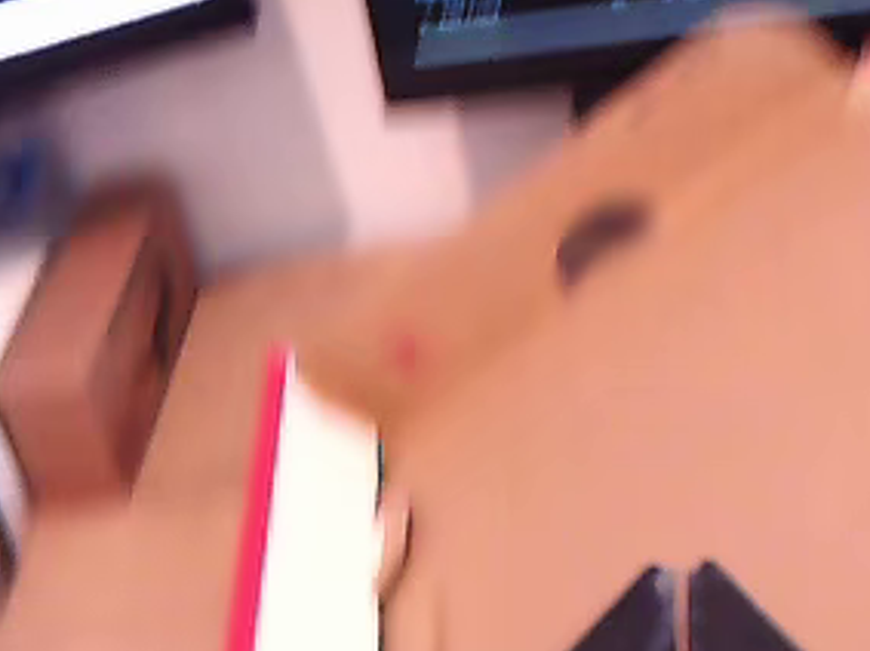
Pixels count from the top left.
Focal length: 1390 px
[request] Do you know how wide the shoebox at (96, 345) is? Use a full sentence.
[reply] Measured across, the shoebox at (96, 345) comes to 0.058 m.
[request] What's the camera's distance to the shoebox at (96, 345)? Use a full sentence.
[reply] Judging by eye, the shoebox at (96, 345) is 0.466 m from the camera.
